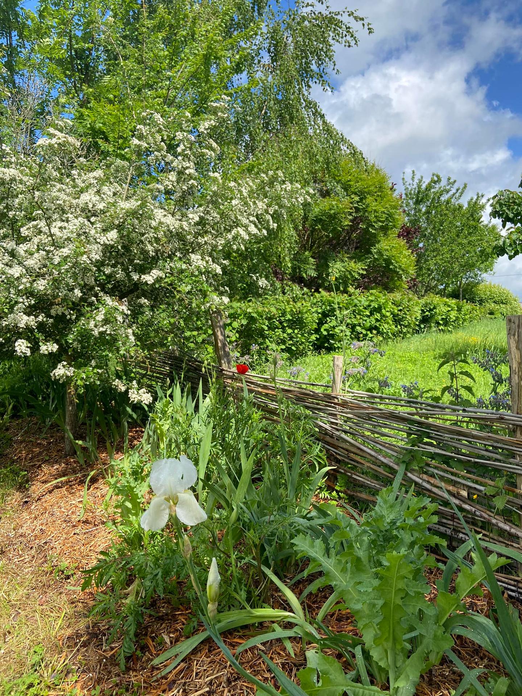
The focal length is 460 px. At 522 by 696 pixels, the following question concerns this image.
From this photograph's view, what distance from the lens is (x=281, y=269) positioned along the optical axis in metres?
10.6

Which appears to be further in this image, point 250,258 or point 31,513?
point 250,258

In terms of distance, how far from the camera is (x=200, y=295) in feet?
12.4

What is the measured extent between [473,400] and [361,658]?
3148mm

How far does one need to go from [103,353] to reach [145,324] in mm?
547

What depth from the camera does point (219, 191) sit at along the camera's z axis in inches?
237

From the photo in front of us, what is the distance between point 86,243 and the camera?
10.9 feet

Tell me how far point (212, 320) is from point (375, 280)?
1311cm

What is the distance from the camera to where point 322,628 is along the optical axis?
1.39m

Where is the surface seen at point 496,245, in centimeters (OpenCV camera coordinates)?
(378, -165, 738)

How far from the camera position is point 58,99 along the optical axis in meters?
9.44

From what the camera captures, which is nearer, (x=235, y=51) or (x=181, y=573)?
(x=181, y=573)

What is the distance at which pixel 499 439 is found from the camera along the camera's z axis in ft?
6.38

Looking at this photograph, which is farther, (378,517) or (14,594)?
(14,594)

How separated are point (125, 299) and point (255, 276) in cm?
436

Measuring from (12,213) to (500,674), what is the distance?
158 inches

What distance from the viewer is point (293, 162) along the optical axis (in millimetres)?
10391

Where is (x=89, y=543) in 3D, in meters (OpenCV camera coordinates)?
(-0.96, 1.10, 2.58)

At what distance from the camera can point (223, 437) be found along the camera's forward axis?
238cm

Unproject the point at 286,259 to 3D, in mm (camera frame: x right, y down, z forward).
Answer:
(544, -1907, 9953)

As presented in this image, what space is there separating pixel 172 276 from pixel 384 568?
2.93 metres

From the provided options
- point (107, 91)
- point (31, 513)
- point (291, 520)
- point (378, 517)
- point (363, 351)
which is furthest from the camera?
point (107, 91)

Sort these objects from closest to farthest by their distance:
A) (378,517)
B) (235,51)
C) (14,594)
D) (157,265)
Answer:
1. (378,517)
2. (14,594)
3. (157,265)
4. (235,51)
